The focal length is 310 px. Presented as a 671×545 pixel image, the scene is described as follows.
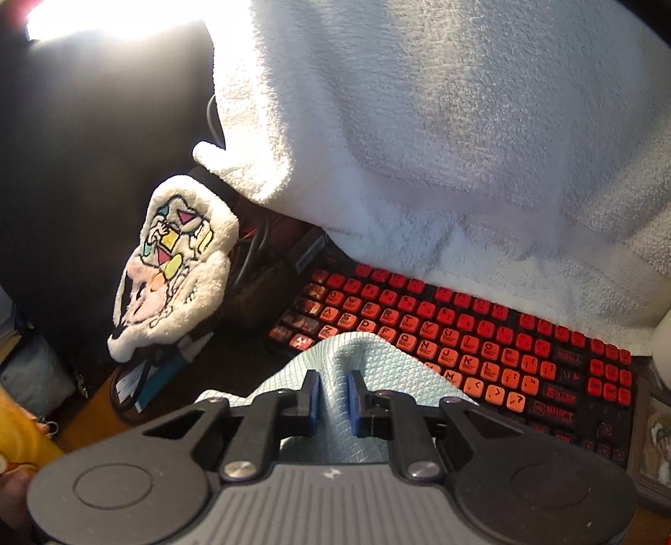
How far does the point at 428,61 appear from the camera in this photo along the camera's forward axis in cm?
15.4

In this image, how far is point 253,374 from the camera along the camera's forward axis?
10.71 inches

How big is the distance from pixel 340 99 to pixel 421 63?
71 mm

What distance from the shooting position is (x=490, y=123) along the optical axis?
16.8cm

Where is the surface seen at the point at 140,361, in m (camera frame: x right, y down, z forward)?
(-0.199, 0.058, 0.276)

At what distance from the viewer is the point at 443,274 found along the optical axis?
28.8cm

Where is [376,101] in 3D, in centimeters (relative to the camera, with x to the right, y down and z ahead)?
(3.3, -15.1, 19.4)

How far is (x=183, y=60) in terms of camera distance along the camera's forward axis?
240 millimetres

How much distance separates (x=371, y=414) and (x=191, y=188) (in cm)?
23.8

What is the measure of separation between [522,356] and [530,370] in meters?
0.015

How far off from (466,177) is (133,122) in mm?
327

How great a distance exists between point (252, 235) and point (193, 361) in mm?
138

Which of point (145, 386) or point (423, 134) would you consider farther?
point (145, 386)

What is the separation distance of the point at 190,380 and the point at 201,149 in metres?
0.220

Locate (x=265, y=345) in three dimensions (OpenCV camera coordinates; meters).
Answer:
(-0.062, 0.037, 0.282)

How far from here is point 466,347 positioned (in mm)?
234

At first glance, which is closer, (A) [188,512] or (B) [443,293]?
(A) [188,512]

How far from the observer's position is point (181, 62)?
0.789ft

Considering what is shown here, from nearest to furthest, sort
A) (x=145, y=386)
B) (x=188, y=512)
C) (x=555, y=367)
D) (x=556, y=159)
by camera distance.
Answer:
(x=188, y=512) < (x=556, y=159) < (x=555, y=367) < (x=145, y=386)

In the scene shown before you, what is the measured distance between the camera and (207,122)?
30.3cm

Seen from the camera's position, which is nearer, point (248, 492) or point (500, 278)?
point (248, 492)

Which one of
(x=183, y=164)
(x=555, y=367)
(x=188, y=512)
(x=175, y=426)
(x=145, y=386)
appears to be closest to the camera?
(x=188, y=512)

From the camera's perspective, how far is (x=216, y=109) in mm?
282
